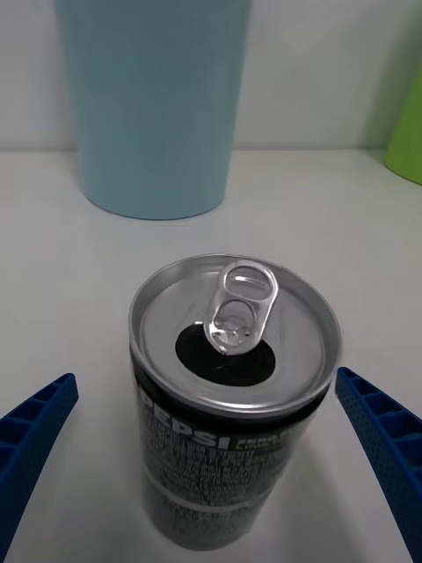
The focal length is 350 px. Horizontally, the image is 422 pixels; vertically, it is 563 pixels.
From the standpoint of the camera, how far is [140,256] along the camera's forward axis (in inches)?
10.43

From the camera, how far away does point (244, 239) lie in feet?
0.973

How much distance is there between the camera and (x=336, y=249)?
0.967ft

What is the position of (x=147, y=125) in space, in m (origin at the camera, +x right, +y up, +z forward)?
(-0.047, 0.120, 0.261)

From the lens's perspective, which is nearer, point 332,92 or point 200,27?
point 200,27

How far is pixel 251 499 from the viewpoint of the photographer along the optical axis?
0.098m

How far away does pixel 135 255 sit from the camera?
266 millimetres

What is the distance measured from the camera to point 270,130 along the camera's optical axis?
47.5cm

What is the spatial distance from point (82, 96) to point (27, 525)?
0.271 meters

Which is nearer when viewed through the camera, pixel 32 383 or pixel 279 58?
pixel 32 383

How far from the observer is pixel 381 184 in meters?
0.428

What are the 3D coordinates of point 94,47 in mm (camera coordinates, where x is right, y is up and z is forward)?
(-78, 160, 232)

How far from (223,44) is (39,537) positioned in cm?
29.4

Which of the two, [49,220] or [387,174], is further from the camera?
[387,174]

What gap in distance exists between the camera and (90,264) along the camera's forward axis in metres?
0.252

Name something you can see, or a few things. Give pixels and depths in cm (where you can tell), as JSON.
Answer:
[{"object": "can", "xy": [230, 395]}, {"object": "light blue bin", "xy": [149, 97], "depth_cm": 24.8}]

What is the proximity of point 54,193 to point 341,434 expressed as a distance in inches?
12.78

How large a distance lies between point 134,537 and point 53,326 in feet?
0.391
